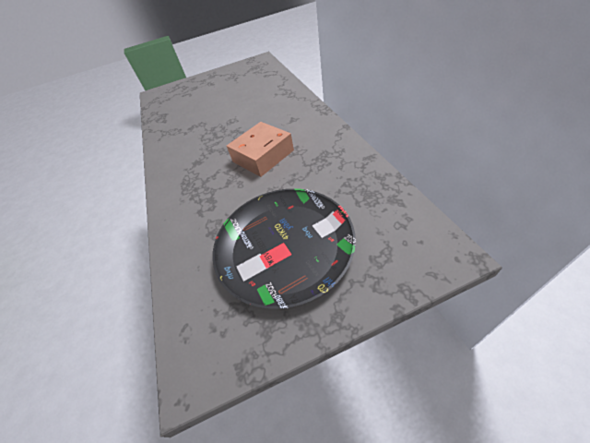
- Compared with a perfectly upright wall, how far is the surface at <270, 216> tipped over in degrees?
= 90
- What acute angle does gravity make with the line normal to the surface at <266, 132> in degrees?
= 0
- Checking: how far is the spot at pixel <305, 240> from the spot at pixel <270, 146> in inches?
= 9.8
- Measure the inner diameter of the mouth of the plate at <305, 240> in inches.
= 9.6
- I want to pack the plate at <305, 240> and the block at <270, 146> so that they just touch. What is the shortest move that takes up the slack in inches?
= 3.2
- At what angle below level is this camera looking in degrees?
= 50
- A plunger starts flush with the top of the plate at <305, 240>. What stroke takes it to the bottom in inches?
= 0.7
